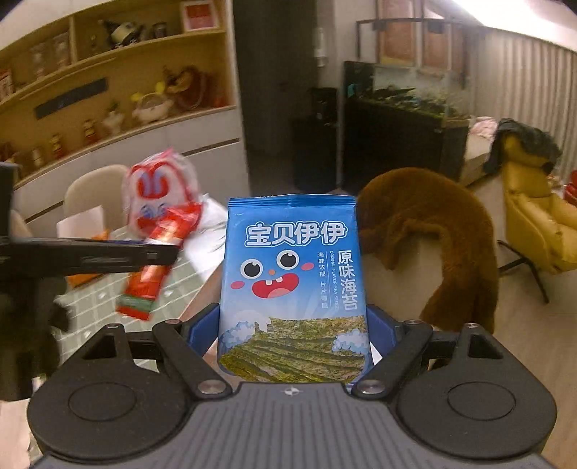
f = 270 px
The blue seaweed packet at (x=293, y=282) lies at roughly 13 cm from the camera.
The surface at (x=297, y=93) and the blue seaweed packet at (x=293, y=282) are 289 cm apart.
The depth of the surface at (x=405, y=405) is 5 cm.
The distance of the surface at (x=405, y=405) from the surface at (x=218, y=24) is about 171 cm.
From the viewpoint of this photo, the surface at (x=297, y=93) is 259 cm away.
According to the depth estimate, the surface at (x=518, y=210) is 124 cm from the camera.
